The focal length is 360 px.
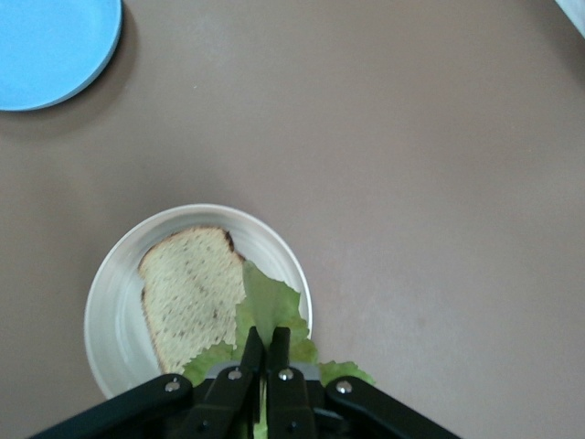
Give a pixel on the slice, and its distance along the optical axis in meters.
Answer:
(192, 298), 0.315 meters

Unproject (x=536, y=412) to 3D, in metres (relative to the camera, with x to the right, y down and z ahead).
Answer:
(0.214, 0.170, 0.311)

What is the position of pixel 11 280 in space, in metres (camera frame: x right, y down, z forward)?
(-0.272, 0.057, 0.337)

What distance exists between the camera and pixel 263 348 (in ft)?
0.466

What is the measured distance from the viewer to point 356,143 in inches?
13.87

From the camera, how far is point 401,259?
33.4 cm

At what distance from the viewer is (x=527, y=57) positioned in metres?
0.363

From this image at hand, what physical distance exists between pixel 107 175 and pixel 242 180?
0.136 m

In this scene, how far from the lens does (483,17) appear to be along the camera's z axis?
371 millimetres

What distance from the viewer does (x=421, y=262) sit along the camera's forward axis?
0.333 metres

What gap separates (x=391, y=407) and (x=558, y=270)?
1.046 ft

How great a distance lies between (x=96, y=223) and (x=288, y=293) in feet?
0.876

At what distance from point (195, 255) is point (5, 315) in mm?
193

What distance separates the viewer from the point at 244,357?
13.2cm

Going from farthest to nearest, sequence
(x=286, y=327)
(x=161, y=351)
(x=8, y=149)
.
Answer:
(x=8, y=149) → (x=161, y=351) → (x=286, y=327)

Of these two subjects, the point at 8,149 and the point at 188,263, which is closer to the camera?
the point at 188,263

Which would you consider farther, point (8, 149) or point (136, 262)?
point (8, 149)

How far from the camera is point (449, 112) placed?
1.167 feet
